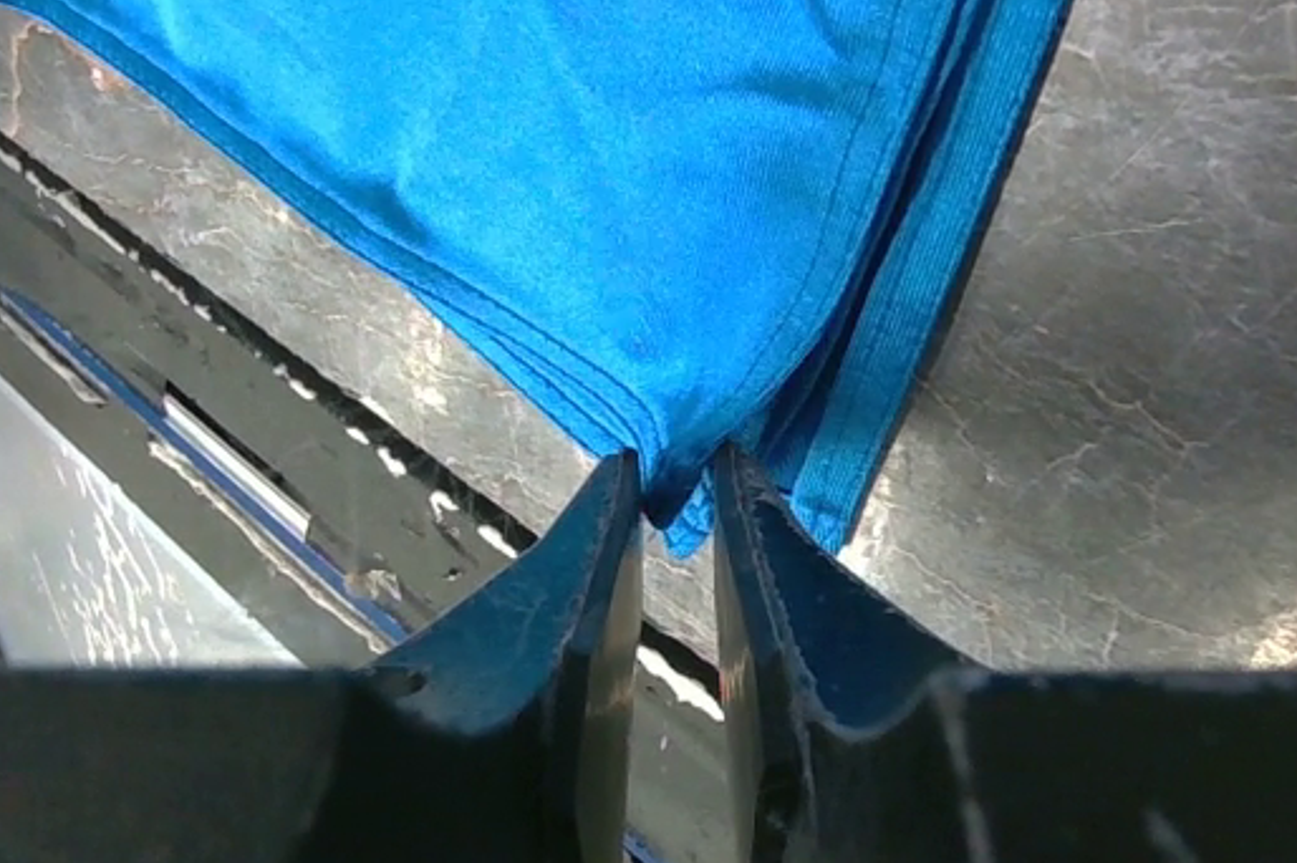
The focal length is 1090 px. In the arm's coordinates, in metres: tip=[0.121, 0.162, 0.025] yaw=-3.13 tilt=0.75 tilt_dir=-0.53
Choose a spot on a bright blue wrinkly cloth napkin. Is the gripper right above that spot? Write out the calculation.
Bright blue wrinkly cloth napkin: at (601, 6)
Going straight down, the gripper lands at: (733, 432)
Error right in the picture: about -0.025 m
Error up in the picture: about 0.057 m
Picture right, in the arm's axes = (cos(yaw), sin(yaw)) = (cos(-3.13), sin(-3.13)) = (-1.000, -0.012)
Picture up, in the arm's axes = (-sin(yaw), cos(yaw)) = (0.012, -1.000)
Move = error right * picture right + error up * picture up = -0.025 * (-1.000, -0.012) + 0.057 * (0.012, -1.000) = (0.026, -0.057) m
Goal = tip + move = (0.121, 0.162) + (0.026, -0.057) = (0.147, 0.105) m
Distance to move = sqrt(0.026^2 + (-0.057)^2) = 0.063 m
Lined up (within 0.02 m)? 0.063 >= 0.02, so no
